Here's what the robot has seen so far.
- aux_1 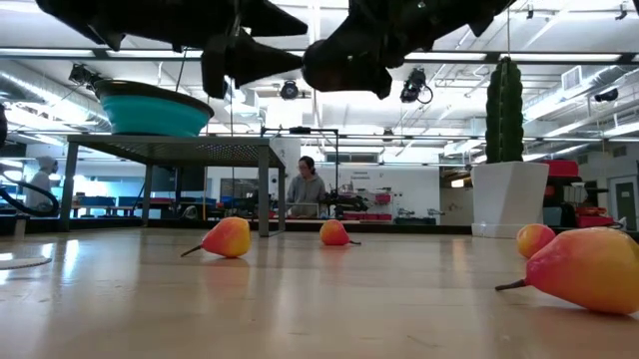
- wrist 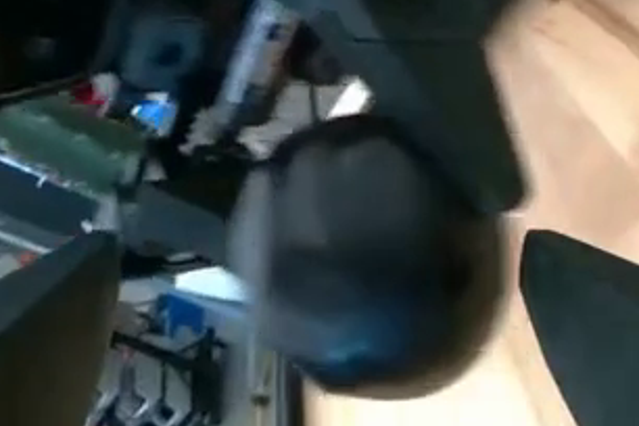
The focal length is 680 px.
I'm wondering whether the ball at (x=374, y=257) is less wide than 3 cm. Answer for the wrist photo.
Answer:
No.
